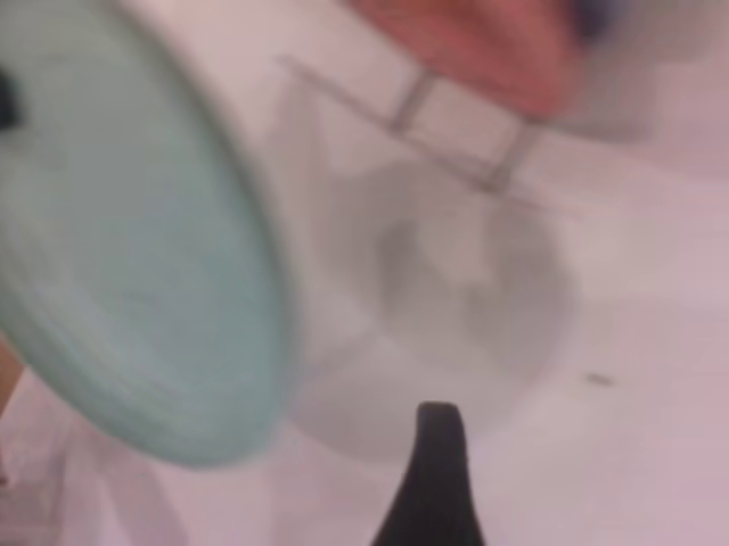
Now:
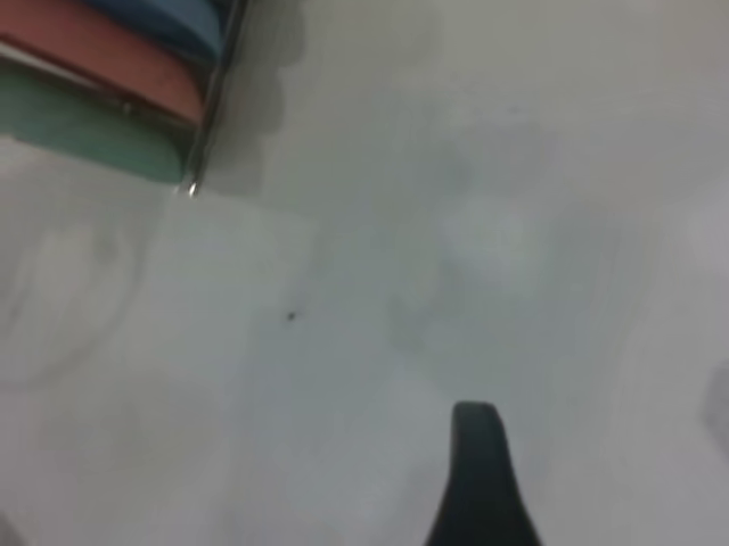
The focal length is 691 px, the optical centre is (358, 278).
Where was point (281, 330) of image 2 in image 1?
[590, 400]
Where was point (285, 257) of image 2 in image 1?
[610, 311]
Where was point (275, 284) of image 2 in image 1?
[588, 341]
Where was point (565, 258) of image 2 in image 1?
out of view
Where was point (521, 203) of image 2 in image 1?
out of view
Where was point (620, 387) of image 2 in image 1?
out of view
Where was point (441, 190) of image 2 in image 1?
out of view
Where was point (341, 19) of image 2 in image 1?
out of view
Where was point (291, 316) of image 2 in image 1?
[607, 387]
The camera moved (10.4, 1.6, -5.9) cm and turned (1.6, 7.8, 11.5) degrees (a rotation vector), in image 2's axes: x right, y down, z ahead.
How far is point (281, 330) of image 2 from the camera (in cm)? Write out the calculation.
Match in image 1: (590, 400)
Lens distortion: small
Without the rotation = (590, 400) rotated by (-1.6, -7.8, -11.5) degrees = (511, 377)
Parallax in x = 511 − 281 = 230 px
Pixels from centre = 511 − 358 = 153 px
Depth = (focal length × move right − pixels from centre × move ahead) ÷ parallax = (691 × 10.4 − 153 × (-5.9)) ÷ 230 = (7186.4 − (-902.7)) ÷ 230 = 8089.1 ÷ 230 = 35.2 cm
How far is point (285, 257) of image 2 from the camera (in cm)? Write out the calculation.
Match in image 1: (610, 311)
Lens distortion: small
Without the rotation = (610, 311) rotated by (-1.6, -7.8, -11.5) degrees = (512, 289)
Parallax in x = 512 − 285 = 227 px
Pixels from centre = 512 − 358 = 154 px
Depth = (focal length × move right − pixels from centre × move ahead) ÷ parallax = (691 × 10.4 − 154 × (-5.9)) ÷ 227 = (7186.4 − (-908.6)) ÷ 227 = 8095 ÷ 227 = 35.7 cm
